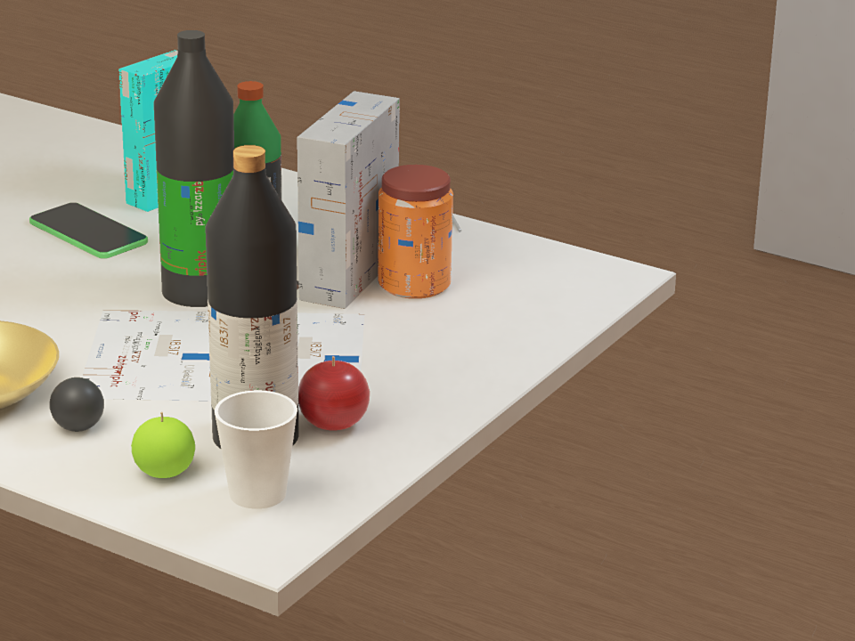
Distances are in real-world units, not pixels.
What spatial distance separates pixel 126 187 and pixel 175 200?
32.0 centimetres

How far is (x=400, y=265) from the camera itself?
2.425m

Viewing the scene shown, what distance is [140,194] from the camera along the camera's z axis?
8.702ft

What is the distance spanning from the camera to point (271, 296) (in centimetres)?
204.5

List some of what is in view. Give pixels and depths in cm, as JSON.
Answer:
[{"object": "jar", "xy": [415, 231], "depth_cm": 240.2}, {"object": "cup", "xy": [256, 446], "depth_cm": 198.9}]

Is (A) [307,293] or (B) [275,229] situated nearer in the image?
(B) [275,229]

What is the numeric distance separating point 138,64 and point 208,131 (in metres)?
0.325

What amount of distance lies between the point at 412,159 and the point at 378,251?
207.8 cm

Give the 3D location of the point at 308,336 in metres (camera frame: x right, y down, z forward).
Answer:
(-0.132, 0.017, 2.357)

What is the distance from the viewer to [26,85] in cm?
491.0

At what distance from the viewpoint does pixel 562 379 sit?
2.321 metres

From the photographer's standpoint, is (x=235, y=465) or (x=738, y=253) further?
(x=738, y=253)

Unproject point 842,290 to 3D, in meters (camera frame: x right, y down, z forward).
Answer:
(0.784, -0.056, 3.999)

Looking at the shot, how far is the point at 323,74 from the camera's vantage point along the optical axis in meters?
5.012

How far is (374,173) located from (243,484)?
536mm

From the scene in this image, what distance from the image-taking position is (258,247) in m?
2.017

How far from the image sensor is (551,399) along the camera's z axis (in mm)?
3599

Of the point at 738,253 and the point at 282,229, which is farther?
the point at 738,253
